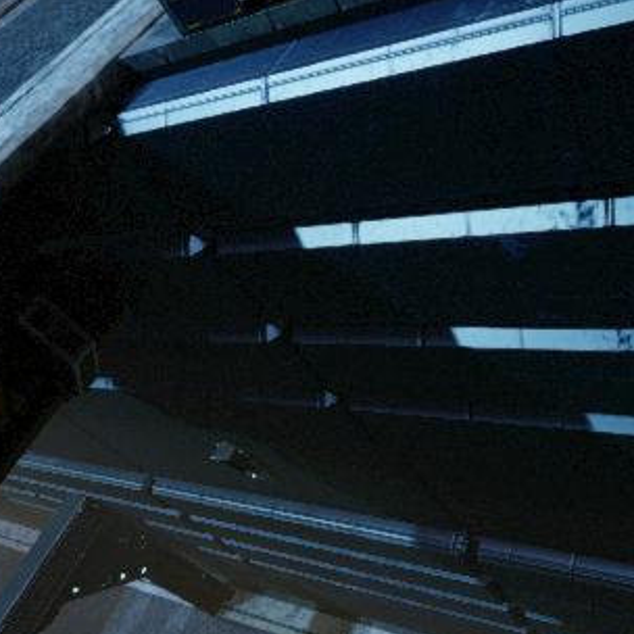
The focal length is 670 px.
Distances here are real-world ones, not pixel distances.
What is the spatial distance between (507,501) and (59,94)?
5090 millimetres

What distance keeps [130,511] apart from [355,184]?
11.7m

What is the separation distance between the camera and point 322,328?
5.06m

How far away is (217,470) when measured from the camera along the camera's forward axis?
9.72m

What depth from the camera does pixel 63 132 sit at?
4.10 m

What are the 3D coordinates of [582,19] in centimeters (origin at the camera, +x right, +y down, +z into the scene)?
(98, -109, 236)

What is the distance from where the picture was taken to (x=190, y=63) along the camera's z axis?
407cm

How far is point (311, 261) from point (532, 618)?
6.87 meters

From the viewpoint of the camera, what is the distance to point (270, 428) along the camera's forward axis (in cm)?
694

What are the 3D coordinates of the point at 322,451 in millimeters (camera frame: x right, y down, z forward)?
(104, 1506, 7461)

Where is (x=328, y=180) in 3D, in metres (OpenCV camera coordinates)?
(0.09, -0.72, 3.64)

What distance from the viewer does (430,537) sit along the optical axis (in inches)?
317

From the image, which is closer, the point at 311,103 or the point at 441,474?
the point at 311,103

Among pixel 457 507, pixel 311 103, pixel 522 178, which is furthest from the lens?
pixel 457 507

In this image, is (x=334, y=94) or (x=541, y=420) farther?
(x=541, y=420)

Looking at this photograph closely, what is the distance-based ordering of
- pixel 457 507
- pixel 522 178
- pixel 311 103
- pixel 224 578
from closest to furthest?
pixel 522 178
pixel 311 103
pixel 457 507
pixel 224 578

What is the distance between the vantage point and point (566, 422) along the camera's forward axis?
4.49 m

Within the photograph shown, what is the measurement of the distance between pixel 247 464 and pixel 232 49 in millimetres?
5878

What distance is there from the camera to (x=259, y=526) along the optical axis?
1049 cm

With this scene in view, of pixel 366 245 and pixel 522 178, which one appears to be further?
pixel 366 245

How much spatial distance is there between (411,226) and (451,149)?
0.68m

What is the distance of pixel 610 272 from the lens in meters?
3.19

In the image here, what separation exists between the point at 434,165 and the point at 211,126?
1.26 metres
